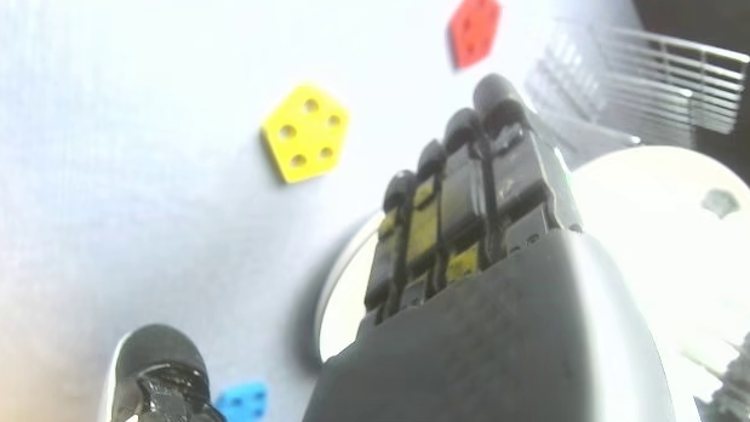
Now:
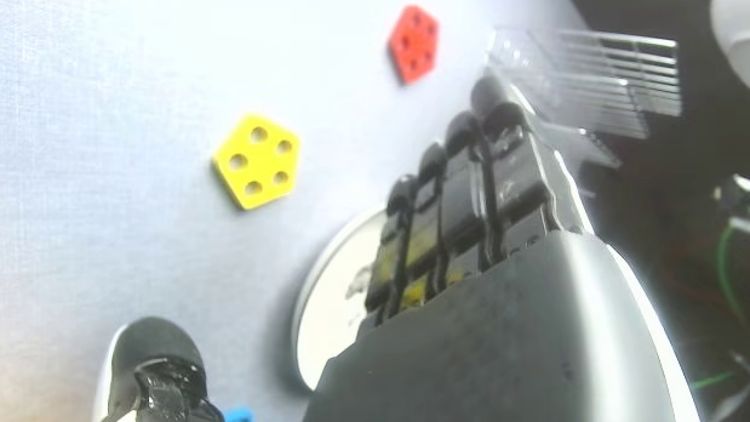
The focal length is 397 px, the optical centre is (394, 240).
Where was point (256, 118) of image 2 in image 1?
[309, 89]
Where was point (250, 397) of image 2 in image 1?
[268, 371]
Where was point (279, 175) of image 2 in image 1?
[325, 150]
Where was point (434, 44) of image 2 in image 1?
[493, 29]
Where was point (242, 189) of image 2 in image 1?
[288, 162]
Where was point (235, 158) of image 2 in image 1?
[285, 128]
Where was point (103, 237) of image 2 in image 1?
[145, 196]
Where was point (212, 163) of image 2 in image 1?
[261, 131]
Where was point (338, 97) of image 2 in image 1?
[392, 75]
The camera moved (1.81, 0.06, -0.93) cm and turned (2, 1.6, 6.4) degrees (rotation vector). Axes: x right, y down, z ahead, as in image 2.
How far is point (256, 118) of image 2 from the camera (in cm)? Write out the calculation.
In image 1: (309, 89)
Lens distortion: small
Without the rotation = (309, 89) rotated by (-2, -1.6, -6.4) degrees = (283, 115)
Shift in x = 283 - 256 = 27 px
Pixels from centre = 283 - 394 = -111 px
Depth = (focal length * move right - pixels from centre * move ahead) / shift = (397 * 1.81 - (-111) * (-0.93)) / 27 = (718.57 - 103.23) / 27 = 615.34 / 27 = 22.8 cm
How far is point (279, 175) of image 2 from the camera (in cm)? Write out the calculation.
In image 1: (325, 150)
Lens distortion: small
Without the rotation = (325, 150) rotated by (-2, -1.6, -6.4) degrees = (305, 173)
Shift in x = 305 - 279 = 26 px
Pixels from centre = 305 - 394 = -89 px
Depth = (focal length * move right - pixels from centre * move ahead) / shift = (397 * 1.81 - (-89) * (-0.93)) / 26 = (718.57 - 82.77) / 26 = 635.8 / 26 = 24.5 cm
